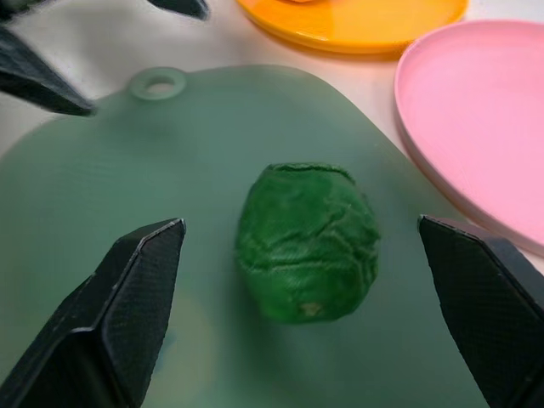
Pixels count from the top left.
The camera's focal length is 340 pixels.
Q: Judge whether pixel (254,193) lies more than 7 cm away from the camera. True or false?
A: True.
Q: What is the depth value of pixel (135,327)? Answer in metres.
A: Approximately 0.067 m.
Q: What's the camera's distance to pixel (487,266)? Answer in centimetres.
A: Approximately 7.1 cm.
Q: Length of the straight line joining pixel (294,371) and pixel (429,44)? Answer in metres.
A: Approximately 0.240 m.
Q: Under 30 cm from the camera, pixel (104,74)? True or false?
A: True.
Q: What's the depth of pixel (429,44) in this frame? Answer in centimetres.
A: Approximately 24.1 cm.
